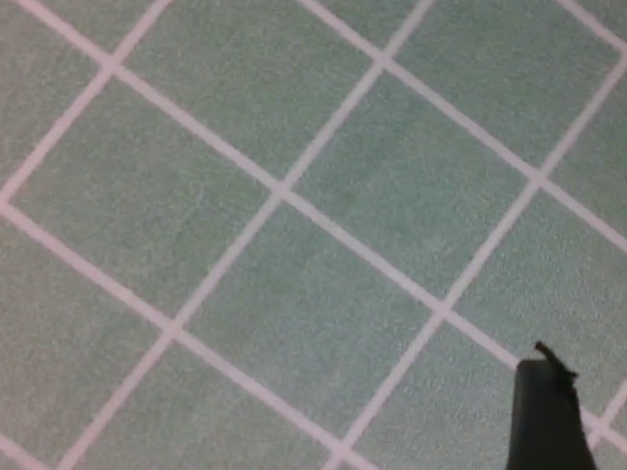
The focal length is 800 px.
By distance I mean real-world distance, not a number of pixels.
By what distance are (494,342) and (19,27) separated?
0.432ft

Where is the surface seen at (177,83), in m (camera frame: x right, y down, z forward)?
(-0.031, -0.035, 0.192)

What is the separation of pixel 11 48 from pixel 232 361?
87 mm

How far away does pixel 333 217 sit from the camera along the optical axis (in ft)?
0.623

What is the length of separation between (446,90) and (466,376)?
6.9cm

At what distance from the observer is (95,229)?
0.190 m

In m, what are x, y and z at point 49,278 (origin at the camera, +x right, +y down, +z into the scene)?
(-0.059, 0.010, 0.190)

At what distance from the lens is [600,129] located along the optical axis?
19.1 centimetres

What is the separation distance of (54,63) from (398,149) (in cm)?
8.1

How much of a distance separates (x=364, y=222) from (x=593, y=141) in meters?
0.060

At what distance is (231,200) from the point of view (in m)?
0.190

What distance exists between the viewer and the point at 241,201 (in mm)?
190

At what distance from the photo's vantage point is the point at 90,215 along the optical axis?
190 mm

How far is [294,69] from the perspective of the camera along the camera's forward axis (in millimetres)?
191

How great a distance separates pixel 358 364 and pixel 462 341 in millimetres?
25

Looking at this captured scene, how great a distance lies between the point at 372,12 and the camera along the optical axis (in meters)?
0.192

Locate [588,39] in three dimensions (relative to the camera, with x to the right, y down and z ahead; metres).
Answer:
(0.068, -0.049, 0.192)

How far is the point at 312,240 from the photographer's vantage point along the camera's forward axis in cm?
19.0
